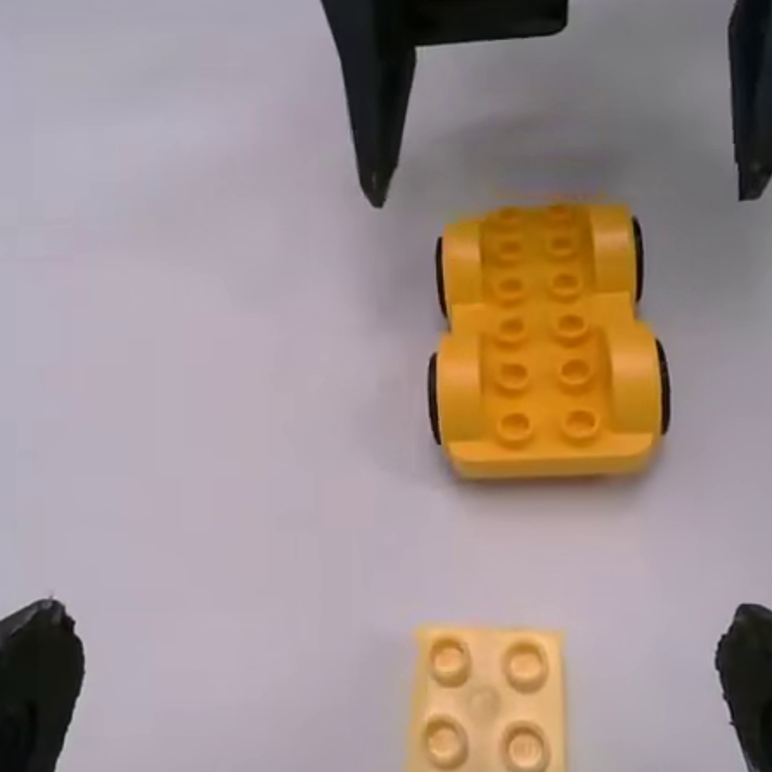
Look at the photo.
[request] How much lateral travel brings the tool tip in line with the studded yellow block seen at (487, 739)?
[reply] 0.018 metres to the right
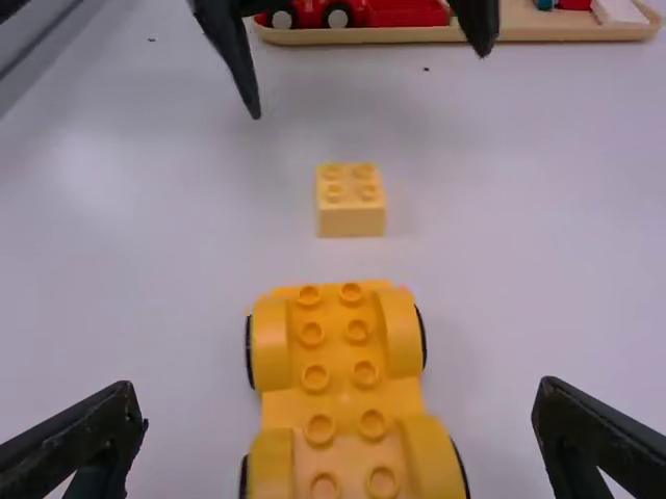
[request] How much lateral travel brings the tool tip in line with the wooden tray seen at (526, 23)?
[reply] 0.181 metres to the right
